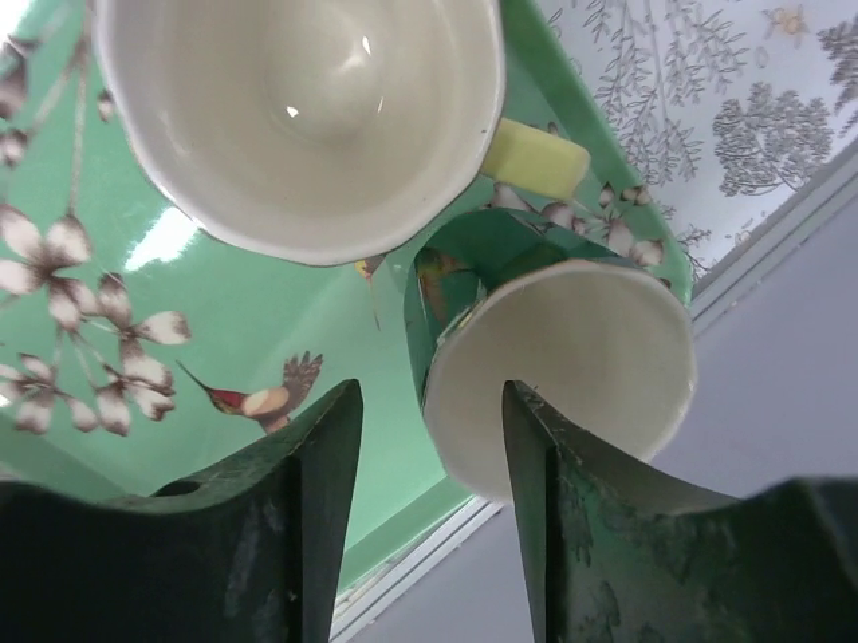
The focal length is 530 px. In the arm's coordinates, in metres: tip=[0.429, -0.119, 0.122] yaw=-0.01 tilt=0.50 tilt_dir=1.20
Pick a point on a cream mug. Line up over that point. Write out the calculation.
Cream mug: at (314, 127)
Spot straight below the gripper: (427, 395)
Gap right in the picture ~ -0.028 m
Gap up in the picture ~ 0.069 m
Picture right, in the arm's axes = (cos(yaw), sin(yaw)) = (cos(-0.01), sin(-0.01)) = (1.000, -0.010)
Picture up, in the arm's axes = (-sin(yaw), cos(yaw)) = (0.010, 1.000)
Move = gap right * picture right + gap up * picture up = -0.028 * (1.000, -0.010) + 0.069 * (0.010, 1.000) = (-0.027, 0.069) m
Goal = tip + move = (0.429, -0.119) + (-0.027, 0.069) = (0.402, -0.050) m
Length of the move = sqrt((-0.027)**2 + 0.069**2) = 0.074 m
Already lined up (within 0.02 m)? 0.074 >= 0.02, so no
